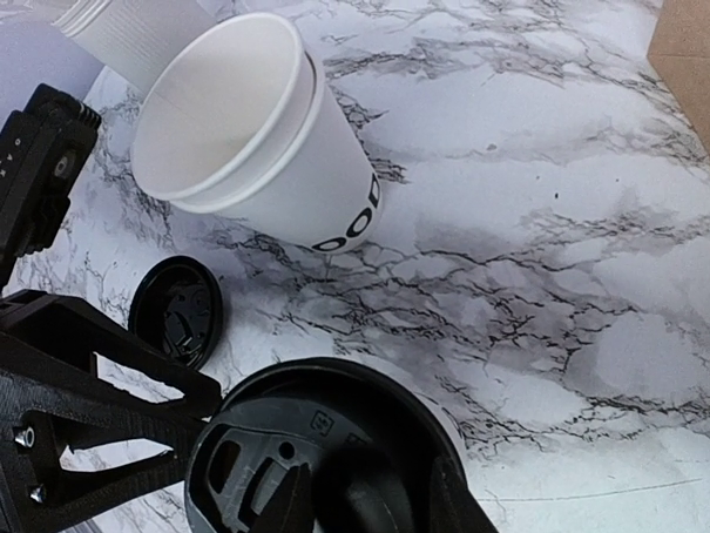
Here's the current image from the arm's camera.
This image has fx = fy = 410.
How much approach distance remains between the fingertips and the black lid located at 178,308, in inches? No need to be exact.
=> around 7 inches
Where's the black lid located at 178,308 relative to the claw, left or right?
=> left
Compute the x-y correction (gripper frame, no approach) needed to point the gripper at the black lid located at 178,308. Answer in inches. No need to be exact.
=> 6 inches to the left / 2 inches down
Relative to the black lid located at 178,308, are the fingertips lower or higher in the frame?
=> lower
